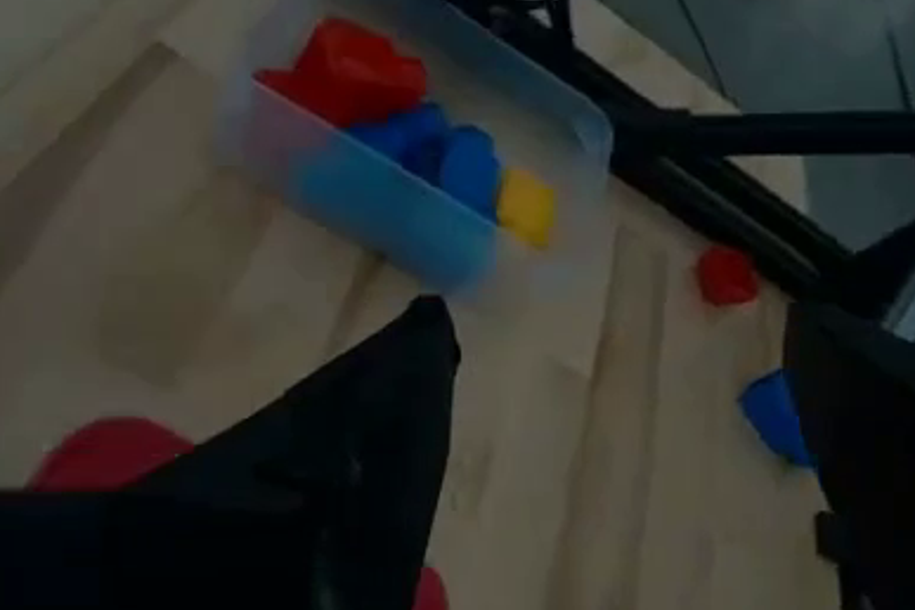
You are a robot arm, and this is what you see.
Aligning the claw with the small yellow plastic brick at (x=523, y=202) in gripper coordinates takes 30 mm left and 83 mm down.
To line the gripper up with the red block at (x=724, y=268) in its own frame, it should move 102 mm right and 163 mm down.
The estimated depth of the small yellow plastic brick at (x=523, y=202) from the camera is 411 mm.
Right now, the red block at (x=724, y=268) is 427 mm from the gripper tips.
